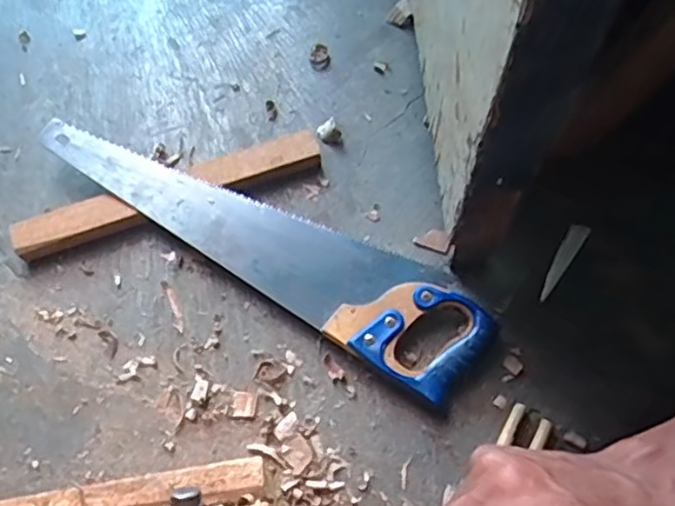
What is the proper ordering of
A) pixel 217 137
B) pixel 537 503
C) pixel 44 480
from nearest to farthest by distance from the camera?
pixel 537 503
pixel 44 480
pixel 217 137

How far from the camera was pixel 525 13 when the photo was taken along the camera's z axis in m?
0.345

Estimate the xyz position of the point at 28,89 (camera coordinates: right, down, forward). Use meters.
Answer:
(-0.338, -0.178, 0.726)

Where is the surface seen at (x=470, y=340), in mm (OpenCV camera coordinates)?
(120, 79, 598)

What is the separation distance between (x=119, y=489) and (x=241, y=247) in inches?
9.42

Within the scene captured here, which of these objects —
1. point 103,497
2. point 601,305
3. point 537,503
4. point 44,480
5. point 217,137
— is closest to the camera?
point 537,503

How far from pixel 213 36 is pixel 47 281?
324 mm

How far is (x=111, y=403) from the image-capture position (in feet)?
1.979

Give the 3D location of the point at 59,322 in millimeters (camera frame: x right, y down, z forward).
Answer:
(-264, 66, 630)

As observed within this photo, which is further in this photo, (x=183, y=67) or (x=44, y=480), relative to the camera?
(x=183, y=67)

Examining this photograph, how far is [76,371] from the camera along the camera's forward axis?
613 millimetres

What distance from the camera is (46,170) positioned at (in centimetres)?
68.9

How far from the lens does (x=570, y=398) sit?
1.995 feet

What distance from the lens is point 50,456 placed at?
58.5cm

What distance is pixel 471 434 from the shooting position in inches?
23.72

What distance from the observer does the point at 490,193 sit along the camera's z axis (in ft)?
1.697

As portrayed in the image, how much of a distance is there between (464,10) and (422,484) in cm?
39.3

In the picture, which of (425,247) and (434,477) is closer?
(434,477)

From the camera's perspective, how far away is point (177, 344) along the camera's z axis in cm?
62.3

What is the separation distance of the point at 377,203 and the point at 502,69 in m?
0.302

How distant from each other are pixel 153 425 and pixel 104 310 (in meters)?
0.121

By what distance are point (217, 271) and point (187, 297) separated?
0.126 ft

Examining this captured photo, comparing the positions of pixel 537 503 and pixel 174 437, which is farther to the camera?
pixel 174 437
